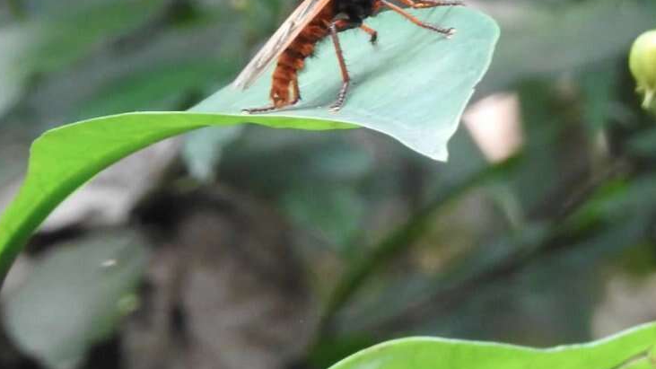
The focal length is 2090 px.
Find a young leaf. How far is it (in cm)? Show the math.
Position in the image: (380, 102)
Opposite edges: (3, 212), (494, 43)
Size in pixels = √((494 − 3)² + (212 − 43)²) = 519 px
Actual size ≈ 5.8 cm
Depth = focal length × actual size ÷ size in pixels = 2090 × 5.8 ÷ 519 = 23.4 cm
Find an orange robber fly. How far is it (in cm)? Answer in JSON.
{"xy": [333, 18], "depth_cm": 29.4}
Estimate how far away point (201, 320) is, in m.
0.370
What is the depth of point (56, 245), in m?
0.370
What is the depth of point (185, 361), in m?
0.366
